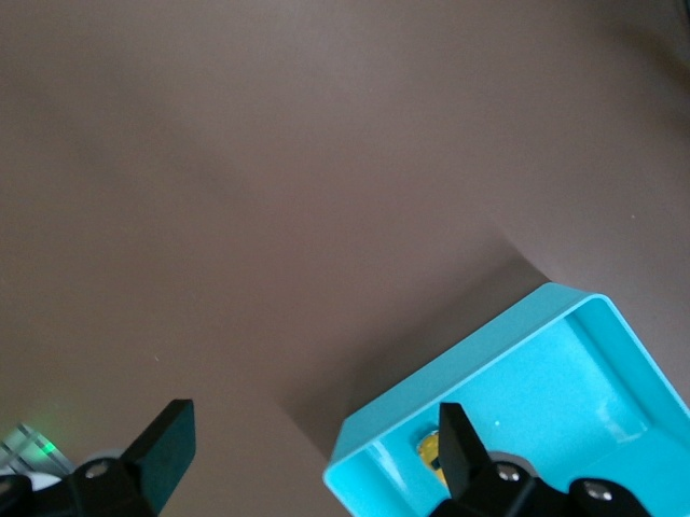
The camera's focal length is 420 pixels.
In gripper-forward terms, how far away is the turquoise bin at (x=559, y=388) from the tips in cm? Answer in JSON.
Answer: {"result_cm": 30.3}
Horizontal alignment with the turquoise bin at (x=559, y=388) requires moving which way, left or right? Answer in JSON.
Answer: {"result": "right"}
